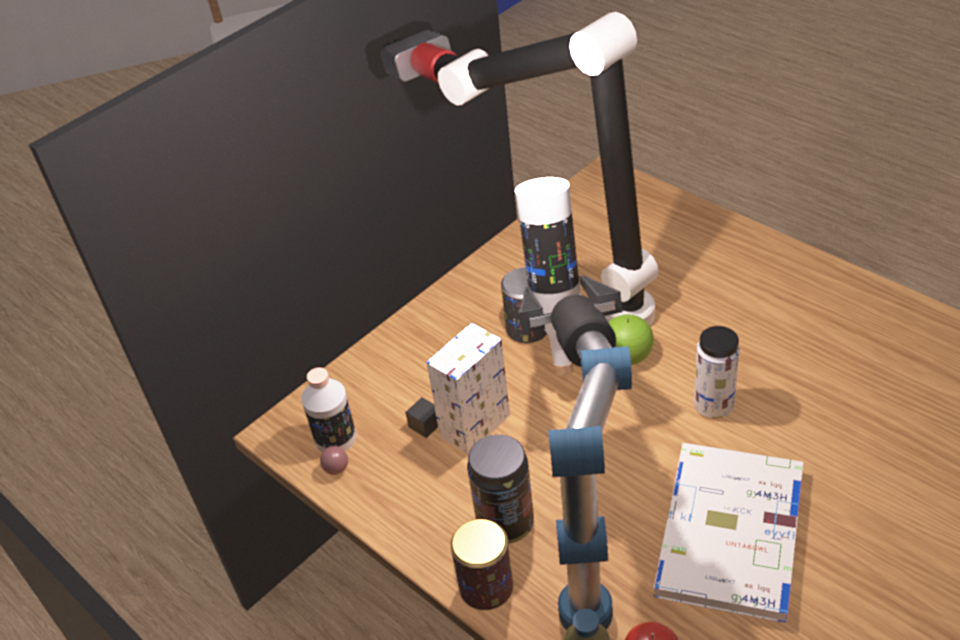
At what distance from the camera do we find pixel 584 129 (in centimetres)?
358.3

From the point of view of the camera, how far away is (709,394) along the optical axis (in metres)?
1.611

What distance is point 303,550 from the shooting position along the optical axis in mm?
2454

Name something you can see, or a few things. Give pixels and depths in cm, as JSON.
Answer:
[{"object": "jar", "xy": [501, 485], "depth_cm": 143.2}]

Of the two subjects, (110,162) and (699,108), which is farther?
(699,108)

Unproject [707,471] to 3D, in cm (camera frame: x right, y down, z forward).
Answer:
(32.4, 21.6, 155.4)

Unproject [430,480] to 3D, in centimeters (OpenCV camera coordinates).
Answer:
(-7.3, 23.8, 161.8)

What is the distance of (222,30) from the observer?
334.6cm

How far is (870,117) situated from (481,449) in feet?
8.238

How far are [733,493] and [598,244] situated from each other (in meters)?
0.598

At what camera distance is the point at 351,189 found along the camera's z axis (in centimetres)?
205.9

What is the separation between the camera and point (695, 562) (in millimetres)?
1449

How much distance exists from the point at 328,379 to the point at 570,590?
479 mm

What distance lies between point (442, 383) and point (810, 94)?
2483 mm

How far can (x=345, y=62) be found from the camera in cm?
190.8

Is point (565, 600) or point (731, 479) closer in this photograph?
point (565, 600)

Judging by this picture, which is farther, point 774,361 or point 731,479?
point 774,361

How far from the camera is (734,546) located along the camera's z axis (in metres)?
1.461
